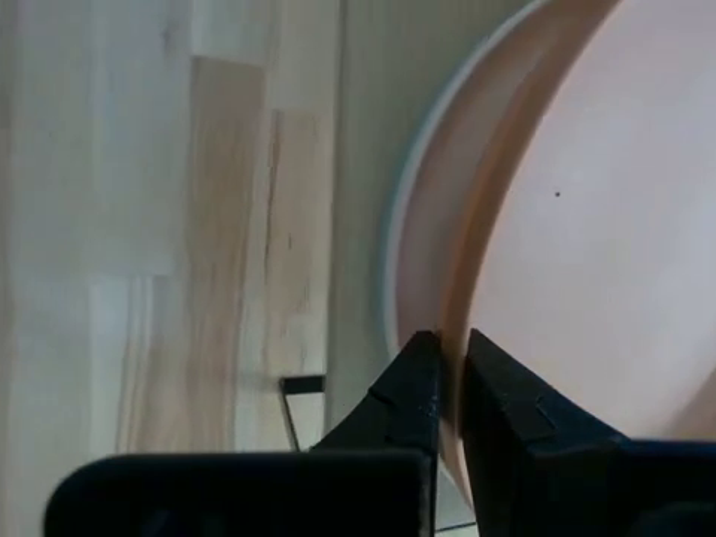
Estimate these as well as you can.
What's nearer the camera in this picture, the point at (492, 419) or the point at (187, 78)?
the point at (492, 419)
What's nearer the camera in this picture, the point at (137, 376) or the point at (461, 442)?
the point at (461, 442)
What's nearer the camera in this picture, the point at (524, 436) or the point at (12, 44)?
the point at (524, 436)
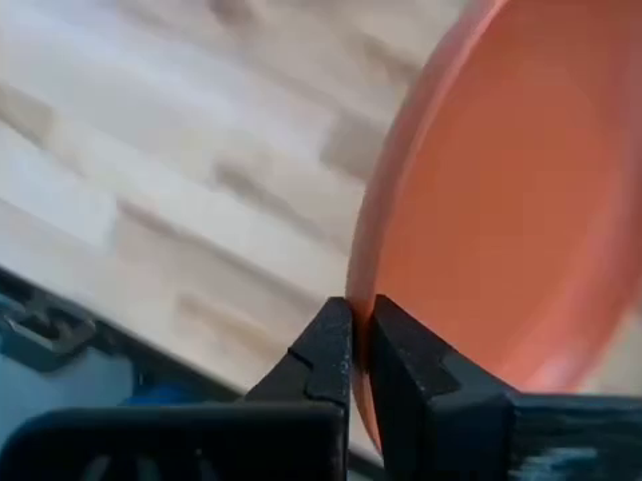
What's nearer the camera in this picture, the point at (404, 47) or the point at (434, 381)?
the point at (434, 381)
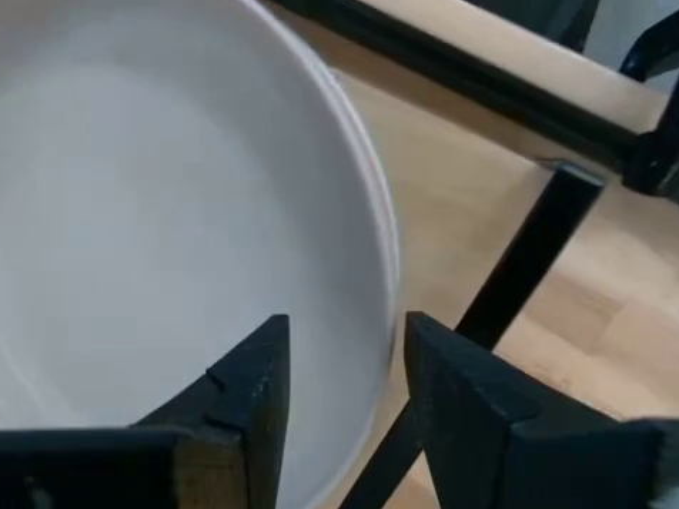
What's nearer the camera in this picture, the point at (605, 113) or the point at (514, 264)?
the point at (514, 264)
